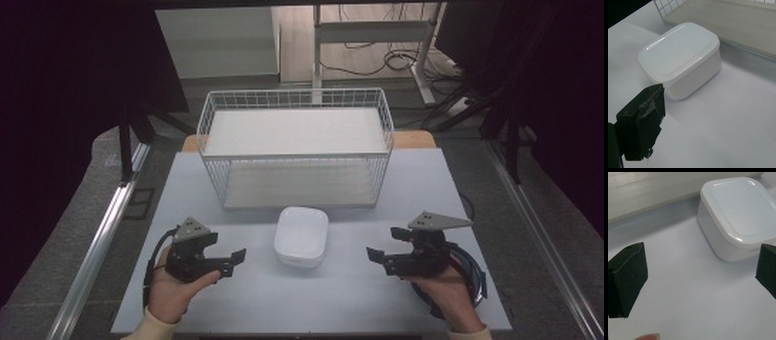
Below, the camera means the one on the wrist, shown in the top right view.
is the box located at x=680, y=58 over 300 mm wide
Answer in JSON.
Answer: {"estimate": false}
